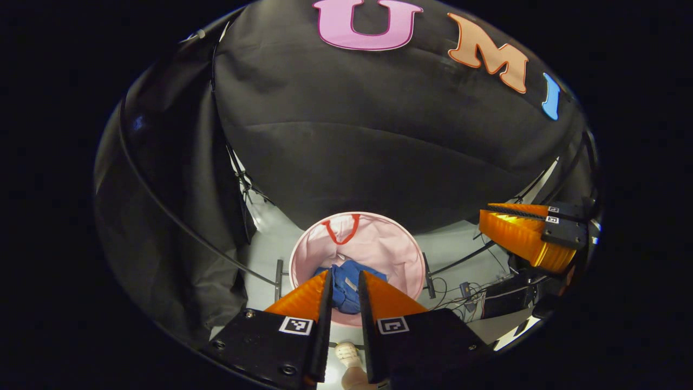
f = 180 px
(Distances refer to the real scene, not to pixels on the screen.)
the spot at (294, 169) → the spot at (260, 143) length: 14.3 cm
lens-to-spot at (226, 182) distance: 52.1 cm
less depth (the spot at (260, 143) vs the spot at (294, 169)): The spot at (260, 143)
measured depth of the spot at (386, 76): 28.6 cm
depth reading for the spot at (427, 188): 56.1 cm
